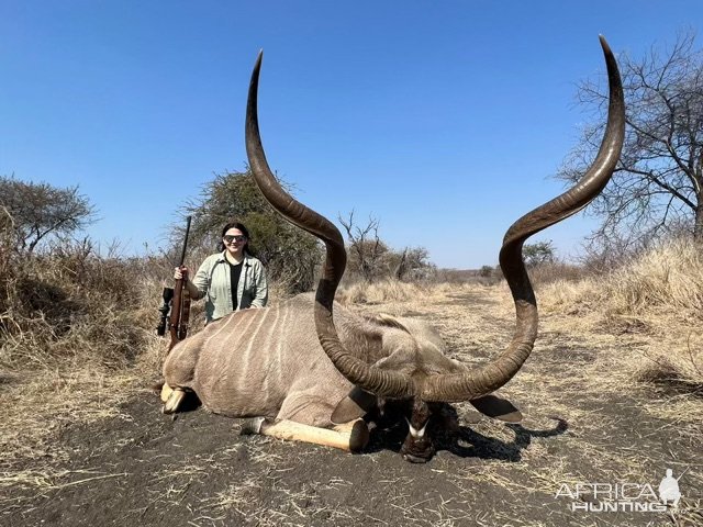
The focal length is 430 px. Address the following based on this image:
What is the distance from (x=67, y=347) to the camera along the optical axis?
17.5 feet

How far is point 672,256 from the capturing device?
809 cm

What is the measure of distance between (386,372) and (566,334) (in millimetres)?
6190

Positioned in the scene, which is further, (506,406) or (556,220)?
(506,406)

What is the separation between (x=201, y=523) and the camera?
7.66ft

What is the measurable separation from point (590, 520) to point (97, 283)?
23.8 ft

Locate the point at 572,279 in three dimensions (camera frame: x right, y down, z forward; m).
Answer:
(8.43, 0.61, 16.53)

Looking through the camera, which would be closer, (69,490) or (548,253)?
(69,490)

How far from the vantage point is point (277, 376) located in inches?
151

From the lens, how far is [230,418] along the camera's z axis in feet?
12.8

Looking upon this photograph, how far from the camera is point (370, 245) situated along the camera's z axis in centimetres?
2936

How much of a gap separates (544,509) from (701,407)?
2.32m

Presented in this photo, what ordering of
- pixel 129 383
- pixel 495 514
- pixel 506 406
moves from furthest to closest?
pixel 129 383, pixel 506 406, pixel 495 514

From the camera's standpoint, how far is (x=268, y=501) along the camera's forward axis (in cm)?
254

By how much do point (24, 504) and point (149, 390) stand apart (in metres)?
2.22

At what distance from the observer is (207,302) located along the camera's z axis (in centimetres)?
544

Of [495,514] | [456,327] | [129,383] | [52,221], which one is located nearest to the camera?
[495,514]

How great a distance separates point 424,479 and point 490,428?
108 centimetres

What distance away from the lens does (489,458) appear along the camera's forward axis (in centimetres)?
306

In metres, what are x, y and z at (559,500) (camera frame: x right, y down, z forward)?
(1.23, 1.39, 2.56)

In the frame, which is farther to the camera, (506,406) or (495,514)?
(506,406)

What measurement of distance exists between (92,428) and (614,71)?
446 cm

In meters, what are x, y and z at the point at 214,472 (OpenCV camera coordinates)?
(-0.90, 1.38, 2.87)
